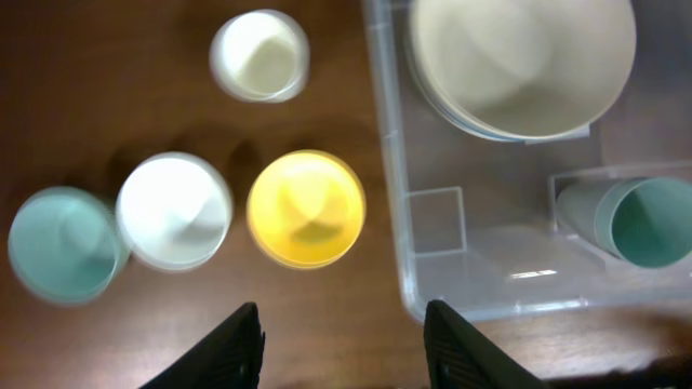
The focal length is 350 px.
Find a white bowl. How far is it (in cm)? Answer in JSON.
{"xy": [524, 61], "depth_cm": 38.4}
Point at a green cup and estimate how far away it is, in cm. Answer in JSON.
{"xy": [628, 214], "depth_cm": 35.3}
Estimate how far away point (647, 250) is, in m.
0.319
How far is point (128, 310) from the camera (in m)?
0.430
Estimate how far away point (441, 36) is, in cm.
37.8
